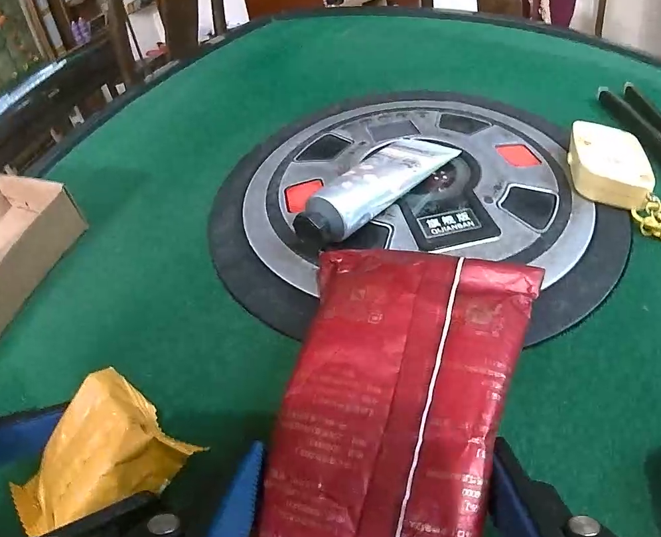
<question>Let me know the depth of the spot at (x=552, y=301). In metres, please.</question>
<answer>That's 0.146 m.</answer>
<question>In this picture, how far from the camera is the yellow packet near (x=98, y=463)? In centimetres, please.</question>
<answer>Around 10.0 cm.</answer>
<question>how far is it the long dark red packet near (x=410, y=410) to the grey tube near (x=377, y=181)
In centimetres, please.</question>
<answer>I get 11.5 cm.</answer>
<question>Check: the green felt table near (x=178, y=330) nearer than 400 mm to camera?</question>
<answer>Yes.</answer>
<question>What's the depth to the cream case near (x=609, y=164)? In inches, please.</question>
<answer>Around 6.8 in.</answer>
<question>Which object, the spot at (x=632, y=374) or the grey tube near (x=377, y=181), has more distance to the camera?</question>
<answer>It would be the grey tube near (x=377, y=181).</answer>
